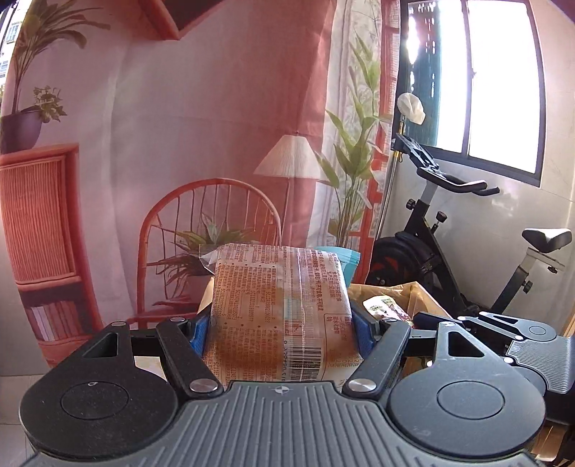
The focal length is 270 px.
Is pixel [474, 130] farther from the camera than pixel [310, 402], or is it the other way around?
pixel [474, 130]

I'm trying to figure out if pixel [332, 285] or pixel [171, 96] is closer to the camera. Which?
pixel [332, 285]

I want to know how far pixel [233, 226] is from pixel [474, 130]. In cm, please.
approximately 144.6 cm

depth check: pixel [152, 50] vs pixel [233, 226], which is farther
pixel [233, 226]

what depth is pixel [377, 294] at
In cm, please.
approximately 36.1 cm

